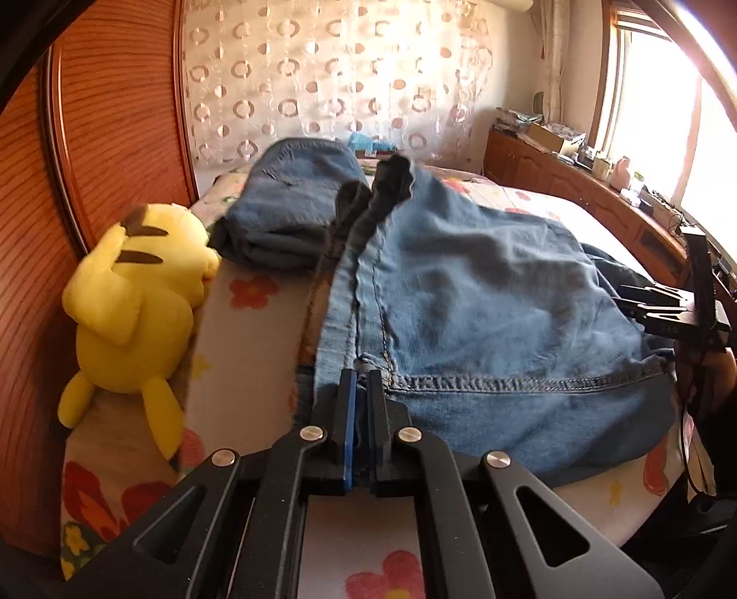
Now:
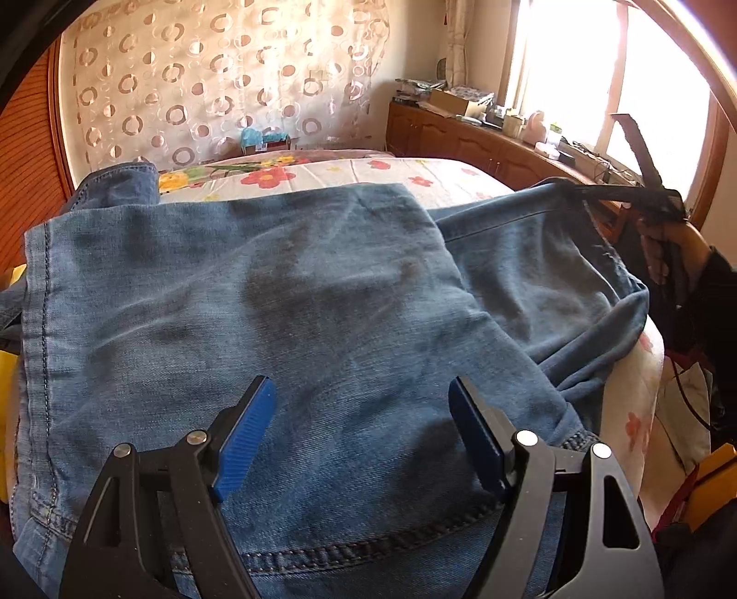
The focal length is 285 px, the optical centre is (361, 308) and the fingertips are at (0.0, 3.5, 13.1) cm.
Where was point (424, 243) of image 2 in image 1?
[583, 260]
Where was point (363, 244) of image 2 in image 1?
[557, 252]
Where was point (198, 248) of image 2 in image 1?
[470, 223]
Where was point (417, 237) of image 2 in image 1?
[580, 256]
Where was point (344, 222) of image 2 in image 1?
[545, 236]
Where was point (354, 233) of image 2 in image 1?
[551, 244]
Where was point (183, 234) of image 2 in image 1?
[461, 212]
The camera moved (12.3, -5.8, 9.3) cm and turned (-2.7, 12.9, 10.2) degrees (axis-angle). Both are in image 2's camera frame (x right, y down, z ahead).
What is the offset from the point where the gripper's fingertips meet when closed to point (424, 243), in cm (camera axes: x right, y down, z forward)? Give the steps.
In image 1: (583, 260)
Lens distortion: too large to triangulate
Estimated depth ~ 17.6 cm
Right of the camera ~ 4.0 cm
Down from the camera ~ -4.2 cm
Offset = (right, down, depth) - fingertips = (4.0, -4.2, 17.6) - (0.0, 3.5, 13.1) = (4.0, -7.7, 4.5) cm
Would closing now pinch that exact spot? no
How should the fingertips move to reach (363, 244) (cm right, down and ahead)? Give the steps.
In image 1: (557, 252)
Lens distortion: too large to triangulate
Estimated depth ~ 16.6 cm
Right of the camera = (x - centre x) * depth / focal length = (363 - 361) * 16.6 / 285 = 0.1 cm
Down from the camera = (y - centre y) * depth / focal length = (244 - 308) * 16.6 / 285 = -3.7 cm
Offset = (right, down, depth) - fingertips = (0.1, -3.7, 16.6) - (0.0, 3.5, 13.1) = (0.1, -7.2, 3.5) cm
Would closing now pinch that exact spot? no
